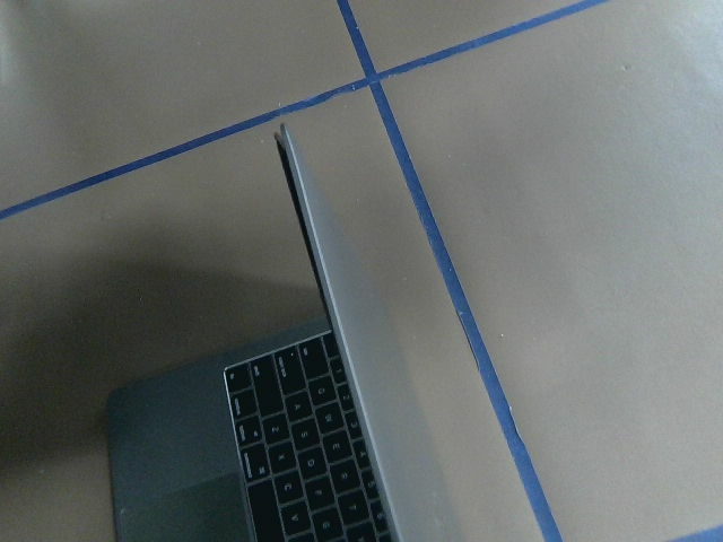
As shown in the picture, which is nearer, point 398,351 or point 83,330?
point 398,351

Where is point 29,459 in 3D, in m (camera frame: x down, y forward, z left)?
(0.137, 0.386, 0.245)

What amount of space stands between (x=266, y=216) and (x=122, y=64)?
249 millimetres

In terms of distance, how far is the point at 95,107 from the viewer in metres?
0.511

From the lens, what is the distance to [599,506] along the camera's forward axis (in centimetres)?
31.2

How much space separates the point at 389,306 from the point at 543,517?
0.166 meters

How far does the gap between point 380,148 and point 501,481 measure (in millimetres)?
267

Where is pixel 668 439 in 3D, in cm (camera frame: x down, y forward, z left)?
(10.1, 31.9, -18.6)

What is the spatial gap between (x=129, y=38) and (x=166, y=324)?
0.323 m

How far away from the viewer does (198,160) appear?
464 millimetres

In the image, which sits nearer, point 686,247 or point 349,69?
point 686,247

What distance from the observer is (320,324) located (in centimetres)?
38.5

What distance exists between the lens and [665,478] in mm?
311

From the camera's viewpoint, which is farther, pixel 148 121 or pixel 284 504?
pixel 148 121

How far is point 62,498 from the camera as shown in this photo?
1.215 ft

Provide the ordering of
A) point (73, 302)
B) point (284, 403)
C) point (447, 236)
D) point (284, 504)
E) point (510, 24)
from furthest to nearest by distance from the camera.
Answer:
point (510, 24)
point (73, 302)
point (447, 236)
point (284, 403)
point (284, 504)

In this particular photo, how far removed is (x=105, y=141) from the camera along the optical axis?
1.612ft

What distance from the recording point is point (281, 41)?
500 millimetres

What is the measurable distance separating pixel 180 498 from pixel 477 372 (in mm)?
217

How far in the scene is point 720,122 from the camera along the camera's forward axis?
0.392 m

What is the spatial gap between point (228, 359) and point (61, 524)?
15.9cm

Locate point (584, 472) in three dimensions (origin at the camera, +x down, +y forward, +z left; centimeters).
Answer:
(12.1, 32.0, -13.6)

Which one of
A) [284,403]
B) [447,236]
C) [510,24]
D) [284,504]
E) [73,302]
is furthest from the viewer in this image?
[510,24]
